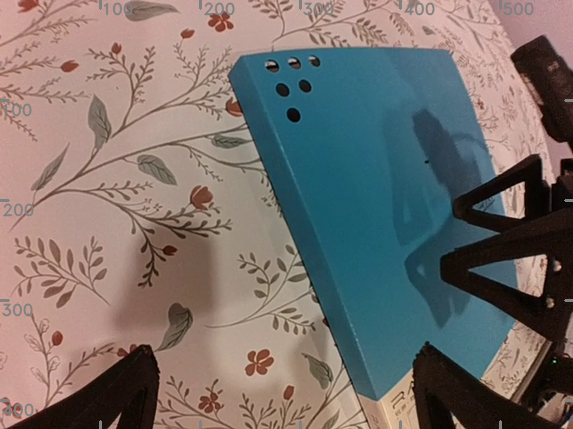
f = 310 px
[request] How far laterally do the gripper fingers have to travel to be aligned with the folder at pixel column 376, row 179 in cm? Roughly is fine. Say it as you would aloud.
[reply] Right by five centimetres
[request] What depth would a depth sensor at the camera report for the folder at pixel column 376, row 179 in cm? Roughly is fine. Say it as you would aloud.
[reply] Seventeen centimetres
